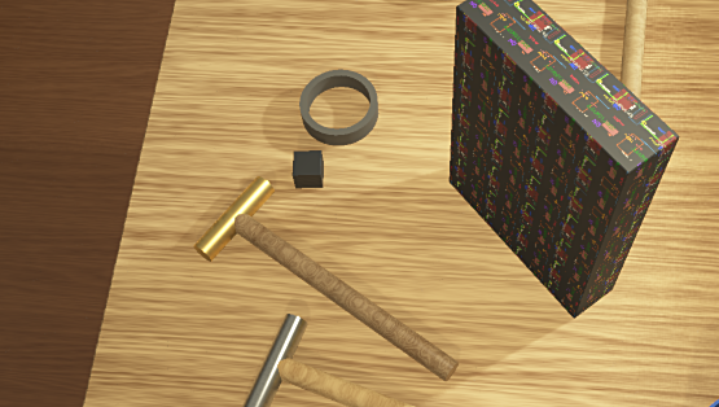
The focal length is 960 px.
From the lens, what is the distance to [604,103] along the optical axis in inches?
30.97

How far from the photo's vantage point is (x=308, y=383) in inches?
39.02

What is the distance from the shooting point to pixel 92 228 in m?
1.806

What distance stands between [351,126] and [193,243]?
0.749 feet

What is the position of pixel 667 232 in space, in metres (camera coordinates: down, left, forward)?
(0.033, -0.343, 1.071)

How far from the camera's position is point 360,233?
1.094m

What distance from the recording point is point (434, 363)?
0.992 meters

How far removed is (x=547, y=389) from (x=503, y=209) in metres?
0.193

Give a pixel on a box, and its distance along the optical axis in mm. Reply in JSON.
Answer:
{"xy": [549, 145], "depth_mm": 843}

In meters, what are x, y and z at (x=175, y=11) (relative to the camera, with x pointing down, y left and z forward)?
(-0.251, 0.240, 1.264)

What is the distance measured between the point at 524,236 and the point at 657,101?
0.275m

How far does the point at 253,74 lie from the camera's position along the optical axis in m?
1.209

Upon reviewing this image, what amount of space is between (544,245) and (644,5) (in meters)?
0.389

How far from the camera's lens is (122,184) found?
1.847 m

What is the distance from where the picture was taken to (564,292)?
3.314ft
